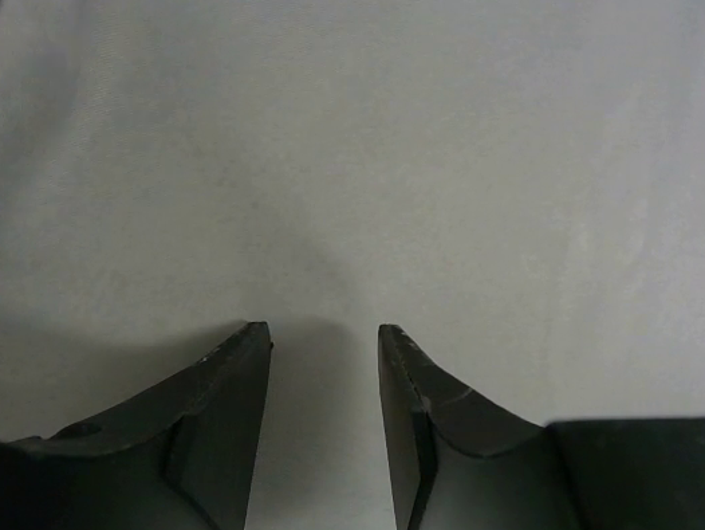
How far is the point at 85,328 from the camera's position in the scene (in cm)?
13.4

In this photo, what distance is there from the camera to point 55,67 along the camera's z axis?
129 mm

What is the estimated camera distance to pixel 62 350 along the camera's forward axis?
5.18 inches

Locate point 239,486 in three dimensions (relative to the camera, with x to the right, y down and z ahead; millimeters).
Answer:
(-24, 47, 109)

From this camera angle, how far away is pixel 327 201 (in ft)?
0.52

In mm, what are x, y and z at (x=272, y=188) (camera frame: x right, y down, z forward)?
(-23, -22, 151)

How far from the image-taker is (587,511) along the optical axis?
0.109 feet

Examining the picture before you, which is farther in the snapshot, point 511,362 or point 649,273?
point 649,273

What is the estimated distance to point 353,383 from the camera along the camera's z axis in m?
0.17

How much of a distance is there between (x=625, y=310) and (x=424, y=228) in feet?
0.33

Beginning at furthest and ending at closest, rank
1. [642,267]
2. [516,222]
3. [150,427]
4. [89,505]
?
[642,267], [516,222], [150,427], [89,505]

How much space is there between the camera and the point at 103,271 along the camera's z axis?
13.5 centimetres

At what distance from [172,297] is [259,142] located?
1.94 inches

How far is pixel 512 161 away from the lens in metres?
0.18

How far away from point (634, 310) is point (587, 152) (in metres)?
0.07

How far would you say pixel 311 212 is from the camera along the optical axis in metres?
0.16

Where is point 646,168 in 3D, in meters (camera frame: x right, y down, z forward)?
(0.120, -0.039, 0.213)

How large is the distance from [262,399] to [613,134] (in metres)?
0.17

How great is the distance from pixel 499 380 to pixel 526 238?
0.170 ft

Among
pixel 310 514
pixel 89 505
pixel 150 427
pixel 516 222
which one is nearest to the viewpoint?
pixel 89 505

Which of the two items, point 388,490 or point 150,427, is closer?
point 150,427

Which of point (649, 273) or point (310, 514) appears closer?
point (310, 514)
